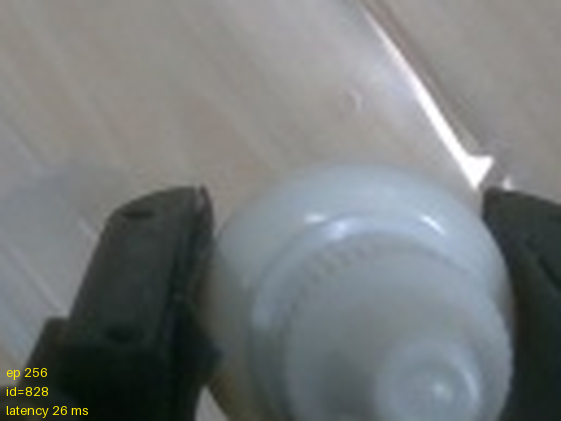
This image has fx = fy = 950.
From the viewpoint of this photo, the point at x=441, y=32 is 0.241 m away.
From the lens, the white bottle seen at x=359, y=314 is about 0.077 m away.
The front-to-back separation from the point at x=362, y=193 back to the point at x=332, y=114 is 0.149 m.
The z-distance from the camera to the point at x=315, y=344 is 0.078 m.
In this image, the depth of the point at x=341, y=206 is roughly 0.089 m.
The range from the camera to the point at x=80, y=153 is 0.235 m.
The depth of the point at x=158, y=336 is 0.076 m.
